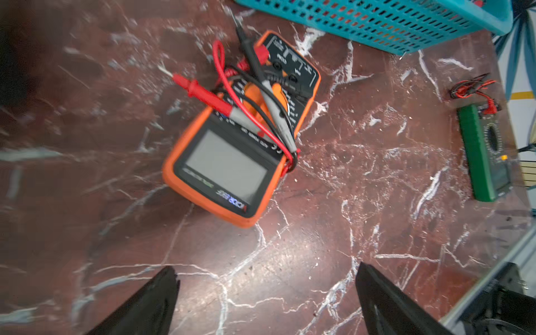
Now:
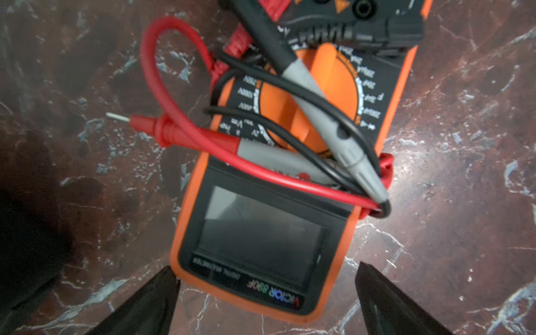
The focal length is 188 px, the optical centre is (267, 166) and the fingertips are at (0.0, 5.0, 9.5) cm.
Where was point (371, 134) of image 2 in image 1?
[292, 127]
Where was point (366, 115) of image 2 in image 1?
[290, 119]
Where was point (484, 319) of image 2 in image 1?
[318, 299]
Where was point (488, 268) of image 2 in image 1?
[326, 261]
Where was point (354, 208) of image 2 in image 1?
[280, 165]
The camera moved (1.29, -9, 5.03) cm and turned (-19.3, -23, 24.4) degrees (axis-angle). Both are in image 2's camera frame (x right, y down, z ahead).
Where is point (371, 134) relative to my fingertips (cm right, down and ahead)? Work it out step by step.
In image 1: (292, 127)
Lens distortion: small
Corrected for the turn = (292, 127) rotated by (19.3, 23, -24.4) degrees = (346, 14)
Shift in y = 14 − 134 = -120 px
Pixels from centre = 14 − 166 = -152 px
Depth = (focal length × move down − pixels from centre × move ahead) ÷ shift = (188 × (-9) − (-152) × 5.03) ÷ (-120) = (-1692 − (-764.56)) ÷ (-120) = -927.44 ÷ (-120) = 7.7 cm
Right of the camera = (x − centre x) × depth ÷ focal length = (371 − 267) × 7.7 ÷ 188 = 4.3 cm
Down from the camera = (y − centre y) × depth ÷ focal length = (134 − 166) × 7.7 ÷ 188 = -1.3 cm
From the fingertips = (right, down, depth) − fingertips = (4.3, -1.3, 7.7) − (0.0, 5.0, 9.5) = (4.3, -6.3, -1.8) cm
Between the fingers? no
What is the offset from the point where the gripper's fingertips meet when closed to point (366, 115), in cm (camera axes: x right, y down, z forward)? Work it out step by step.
In image 1: (290, 119)
Lens distortion: small
Corrected for the turn = (290, 119) rotated by (19.3, 23, -24.4) degrees = (339, 5)
Shift in y = 5 − 115 = -110 px
Pixels from centre = 5 − 166 = -161 px
Depth = (focal length × move down − pixels from centre × move ahead) ÷ shift = (188 × (-9) − (-161) × 5.03) ÷ (-110) = (-1692 − (-809.83)) ÷ (-110) = -882.17 ÷ (-110) = 8.0 cm
Right of the camera ≈ 4.2 cm
Down from the camera ≈ -2.0 cm
From the fingertips = (right, down, depth) − fingertips = (4.2, -2.0, 8.0) − (0.0, 5.0, 9.5) = (4.2, -7.0, -1.5) cm
Between the fingers? no
